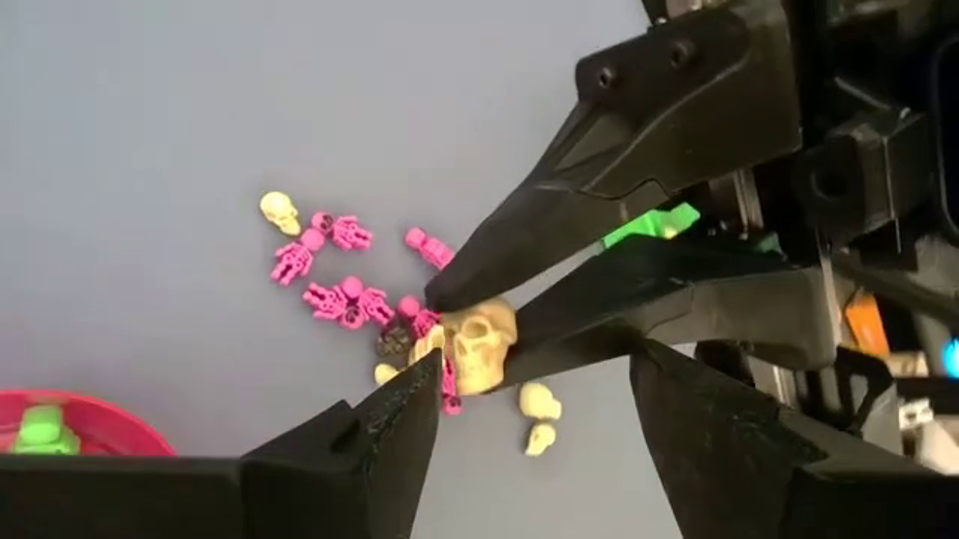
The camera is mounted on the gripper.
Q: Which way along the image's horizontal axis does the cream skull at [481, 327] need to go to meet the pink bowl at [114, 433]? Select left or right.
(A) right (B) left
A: B
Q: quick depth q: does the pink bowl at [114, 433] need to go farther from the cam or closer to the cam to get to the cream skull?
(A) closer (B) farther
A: A
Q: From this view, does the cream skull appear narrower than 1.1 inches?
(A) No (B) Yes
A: B
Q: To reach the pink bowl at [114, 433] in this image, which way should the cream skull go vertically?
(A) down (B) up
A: A
